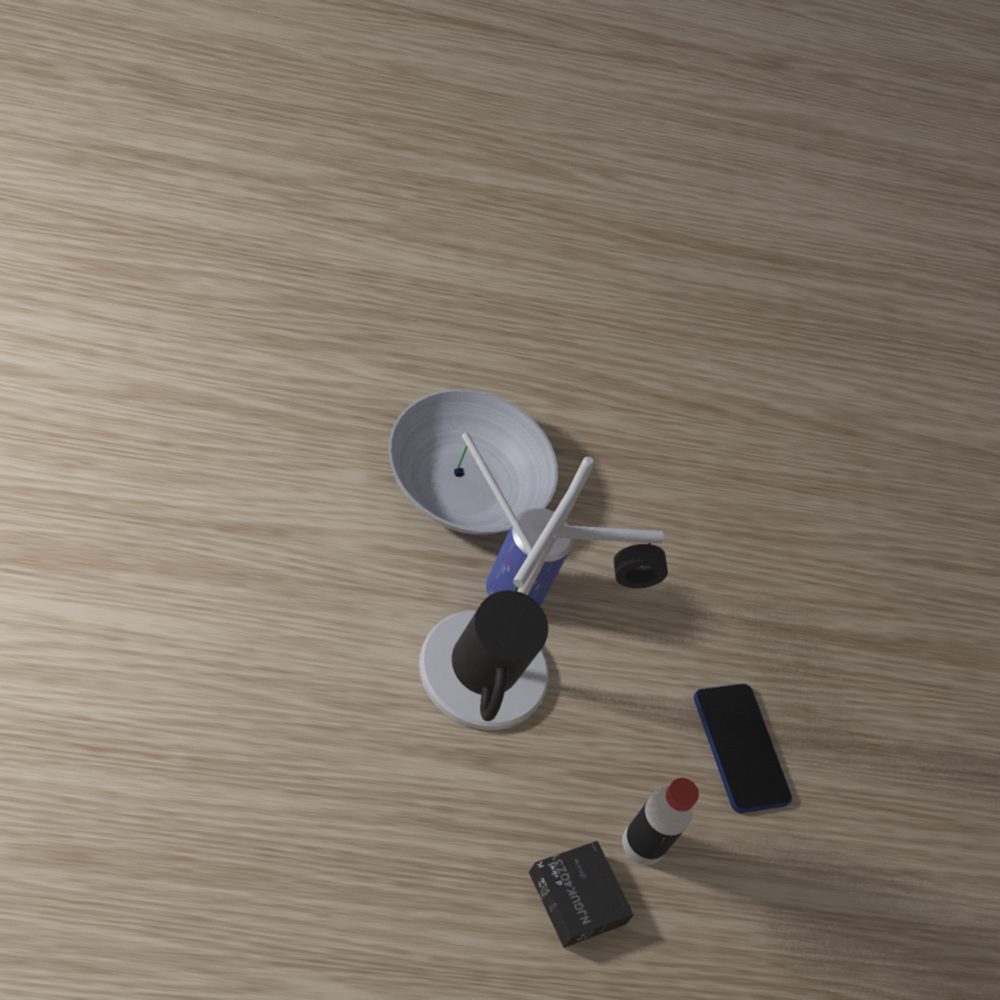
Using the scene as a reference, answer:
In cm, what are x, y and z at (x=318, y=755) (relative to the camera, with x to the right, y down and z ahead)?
(-18.2, 25.6, 178.2)

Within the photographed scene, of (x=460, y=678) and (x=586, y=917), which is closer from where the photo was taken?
(x=460, y=678)

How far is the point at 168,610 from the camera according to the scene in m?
1.83

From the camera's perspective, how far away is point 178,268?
82.24 inches

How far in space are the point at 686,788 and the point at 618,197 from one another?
922 millimetres

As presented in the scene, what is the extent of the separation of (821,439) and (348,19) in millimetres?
859

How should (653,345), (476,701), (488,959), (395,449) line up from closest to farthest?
(488,959) → (476,701) → (395,449) → (653,345)

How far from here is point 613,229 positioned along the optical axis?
7.576 feet

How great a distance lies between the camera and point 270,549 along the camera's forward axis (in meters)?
1.90

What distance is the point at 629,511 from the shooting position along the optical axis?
2.06 meters

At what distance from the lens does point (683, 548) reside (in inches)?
80.52

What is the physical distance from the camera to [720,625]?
1997 millimetres

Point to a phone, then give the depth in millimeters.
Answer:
(742, 748), 1903 millimeters

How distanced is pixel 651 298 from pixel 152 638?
81.0cm

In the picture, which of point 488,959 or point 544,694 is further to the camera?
point 544,694

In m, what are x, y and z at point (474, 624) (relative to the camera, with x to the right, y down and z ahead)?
(-0.022, 0.108, 1.538)

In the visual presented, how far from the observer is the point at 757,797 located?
6.148 feet

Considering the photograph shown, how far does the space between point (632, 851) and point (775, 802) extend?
7.07 inches
